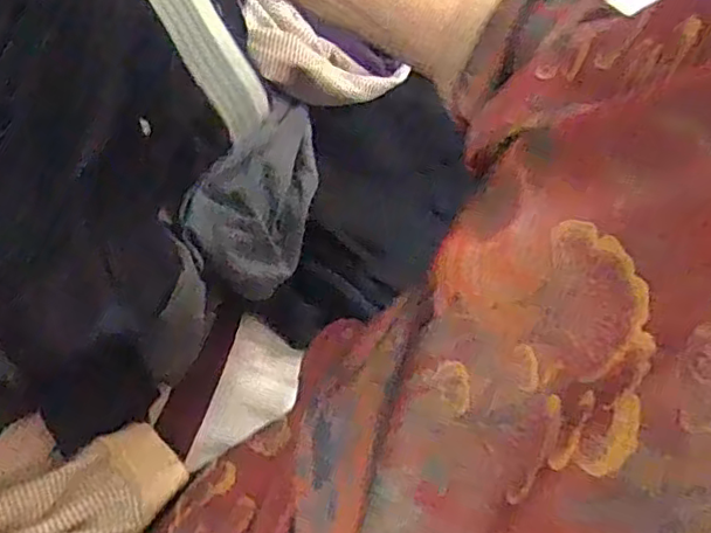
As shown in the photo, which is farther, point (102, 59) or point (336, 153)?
point (336, 153)

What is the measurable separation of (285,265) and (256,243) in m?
0.036

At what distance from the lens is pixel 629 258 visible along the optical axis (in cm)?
23.1

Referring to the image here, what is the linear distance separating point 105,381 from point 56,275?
9.5 cm

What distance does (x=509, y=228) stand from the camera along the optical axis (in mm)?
264

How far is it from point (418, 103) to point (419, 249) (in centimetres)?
14.6

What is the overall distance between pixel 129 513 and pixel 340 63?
439mm

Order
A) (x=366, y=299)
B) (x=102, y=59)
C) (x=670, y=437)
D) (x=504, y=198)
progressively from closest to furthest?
(x=670, y=437), (x=504, y=198), (x=102, y=59), (x=366, y=299)

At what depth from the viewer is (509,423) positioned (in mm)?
248

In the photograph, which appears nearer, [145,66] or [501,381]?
[501,381]

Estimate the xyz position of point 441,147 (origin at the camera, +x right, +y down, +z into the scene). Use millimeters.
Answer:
(84, -121, 695)

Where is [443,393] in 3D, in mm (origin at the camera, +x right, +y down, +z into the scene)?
(30, 44, 256)

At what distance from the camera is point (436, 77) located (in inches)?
18.97

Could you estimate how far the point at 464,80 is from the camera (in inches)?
18.54

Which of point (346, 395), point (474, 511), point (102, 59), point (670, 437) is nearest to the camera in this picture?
point (670, 437)

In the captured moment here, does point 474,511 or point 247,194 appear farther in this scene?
point 247,194

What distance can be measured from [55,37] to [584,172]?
34.8cm

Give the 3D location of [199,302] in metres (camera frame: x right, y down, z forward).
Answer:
(-0.125, 0.028, 0.539)

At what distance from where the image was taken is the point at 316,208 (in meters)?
0.661

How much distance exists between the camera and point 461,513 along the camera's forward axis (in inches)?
9.79

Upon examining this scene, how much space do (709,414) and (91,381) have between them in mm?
411

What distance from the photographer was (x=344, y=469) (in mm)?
293

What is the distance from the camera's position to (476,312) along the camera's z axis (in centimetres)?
25.6
